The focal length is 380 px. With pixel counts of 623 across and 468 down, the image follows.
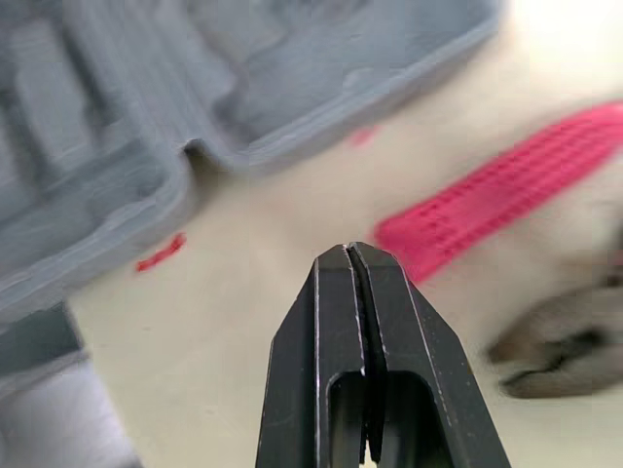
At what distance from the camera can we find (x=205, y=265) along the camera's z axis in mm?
135

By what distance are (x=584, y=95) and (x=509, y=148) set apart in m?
0.040

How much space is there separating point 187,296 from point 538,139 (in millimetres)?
136

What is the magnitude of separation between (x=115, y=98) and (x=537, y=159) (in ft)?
0.501

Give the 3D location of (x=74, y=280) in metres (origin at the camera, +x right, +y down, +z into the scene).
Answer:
(-0.078, 0.015, 0.124)

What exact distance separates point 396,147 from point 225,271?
0.077 metres

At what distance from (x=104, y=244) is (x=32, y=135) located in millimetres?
61

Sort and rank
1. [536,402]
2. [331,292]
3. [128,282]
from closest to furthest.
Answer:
[331,292] < [536,402] < [128,282]

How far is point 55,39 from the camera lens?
0.490ft

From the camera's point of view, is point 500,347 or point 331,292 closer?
point 331,292

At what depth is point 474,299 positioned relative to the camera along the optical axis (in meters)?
0.126

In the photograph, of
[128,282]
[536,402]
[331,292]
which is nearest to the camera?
[331,292]

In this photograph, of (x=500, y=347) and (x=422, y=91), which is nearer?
(x=500, y=347)

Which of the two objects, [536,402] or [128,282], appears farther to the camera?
[128,282]

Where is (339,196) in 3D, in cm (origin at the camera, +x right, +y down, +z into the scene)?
(0.9, -1.4, 14.0)

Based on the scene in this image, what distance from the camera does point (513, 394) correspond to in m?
0.112

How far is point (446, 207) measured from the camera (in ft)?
0.427

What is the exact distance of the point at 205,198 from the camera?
142mm

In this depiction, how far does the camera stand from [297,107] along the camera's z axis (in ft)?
0.458

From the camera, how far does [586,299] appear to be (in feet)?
0.385

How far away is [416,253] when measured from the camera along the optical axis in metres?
0.124

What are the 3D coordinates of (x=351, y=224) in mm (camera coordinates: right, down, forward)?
(13, -4, 136)
